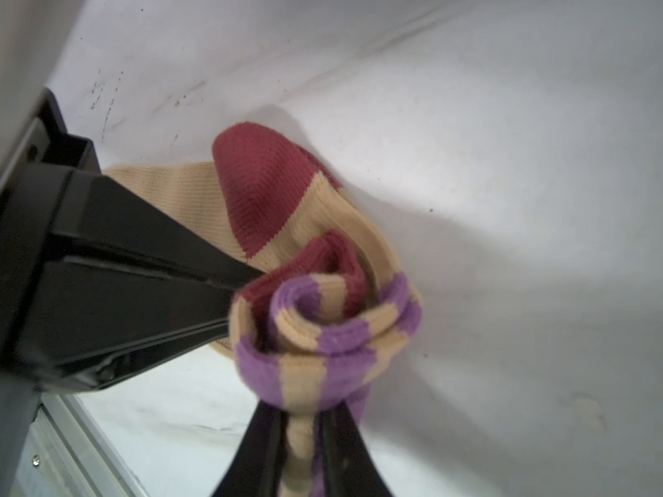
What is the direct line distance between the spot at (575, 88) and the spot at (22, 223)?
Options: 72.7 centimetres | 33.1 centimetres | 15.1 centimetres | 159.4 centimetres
15.1 centimetres
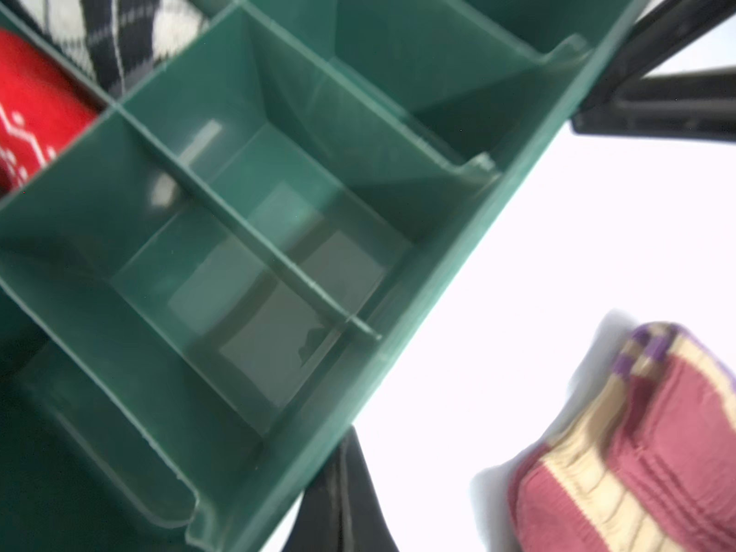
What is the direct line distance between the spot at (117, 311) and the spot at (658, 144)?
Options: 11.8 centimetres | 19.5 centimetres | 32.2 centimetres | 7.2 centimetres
32.2 centimetres
